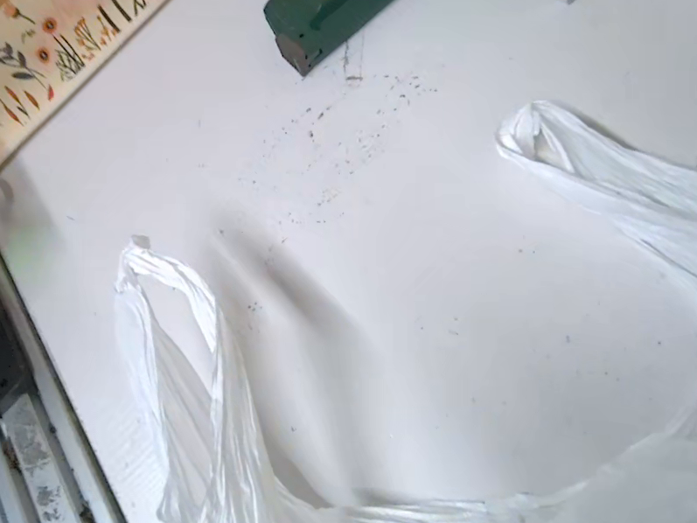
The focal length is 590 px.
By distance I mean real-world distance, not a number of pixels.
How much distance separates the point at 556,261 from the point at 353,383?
0.366ft

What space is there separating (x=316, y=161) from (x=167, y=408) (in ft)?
0.589

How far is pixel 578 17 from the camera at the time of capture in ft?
1.173

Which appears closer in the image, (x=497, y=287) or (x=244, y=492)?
(x=244, y=492)

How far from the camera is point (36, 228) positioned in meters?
0.405

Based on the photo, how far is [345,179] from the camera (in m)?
0.354

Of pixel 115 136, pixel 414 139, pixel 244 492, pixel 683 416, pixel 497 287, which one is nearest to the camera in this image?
pixel 244 492

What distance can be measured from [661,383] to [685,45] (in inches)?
6.58

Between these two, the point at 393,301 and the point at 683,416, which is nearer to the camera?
the point at 683,416

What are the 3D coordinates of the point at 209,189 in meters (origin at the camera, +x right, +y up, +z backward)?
(-0.094, 0.045, -0.378)

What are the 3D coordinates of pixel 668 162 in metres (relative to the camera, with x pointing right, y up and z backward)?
(0.146, 0.044, -0.310)

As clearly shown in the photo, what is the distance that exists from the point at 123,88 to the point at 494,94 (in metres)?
0.276

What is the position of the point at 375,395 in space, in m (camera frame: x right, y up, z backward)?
(0.011, -0.062, -0.300)

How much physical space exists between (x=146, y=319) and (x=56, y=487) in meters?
0.140

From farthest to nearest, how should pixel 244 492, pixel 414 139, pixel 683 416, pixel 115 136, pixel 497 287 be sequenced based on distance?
pixel 115 136
pixel 414 139
pixel 497 287
pixel 683 416
pixel 244 492

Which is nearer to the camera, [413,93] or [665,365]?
[665,365]

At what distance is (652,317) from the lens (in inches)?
11.24

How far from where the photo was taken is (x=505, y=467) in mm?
276

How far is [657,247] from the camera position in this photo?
297 millimetres

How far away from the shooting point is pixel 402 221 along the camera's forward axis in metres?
0.335

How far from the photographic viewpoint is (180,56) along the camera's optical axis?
1.430 feet

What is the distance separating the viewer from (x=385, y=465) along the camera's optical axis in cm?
28.7

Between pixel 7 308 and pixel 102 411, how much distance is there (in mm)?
117
